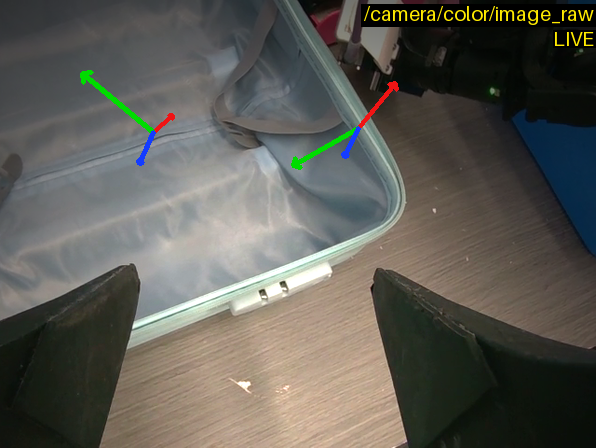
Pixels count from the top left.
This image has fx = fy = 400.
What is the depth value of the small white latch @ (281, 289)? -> ~30.8 cm
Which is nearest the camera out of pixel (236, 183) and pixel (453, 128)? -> pixel (236, 183)
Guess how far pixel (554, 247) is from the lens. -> ~47.2 cm
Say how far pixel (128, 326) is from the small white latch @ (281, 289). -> ~18.1 cm
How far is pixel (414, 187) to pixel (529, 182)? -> ~14.4 cm
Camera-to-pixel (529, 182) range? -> ~50.0 cm
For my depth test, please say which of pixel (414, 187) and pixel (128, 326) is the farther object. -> pixel (414, 187)
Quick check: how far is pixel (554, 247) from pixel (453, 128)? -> ~17.6 cm
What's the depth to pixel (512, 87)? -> ~36.2 cm
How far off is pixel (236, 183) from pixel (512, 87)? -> ~26.2 cm
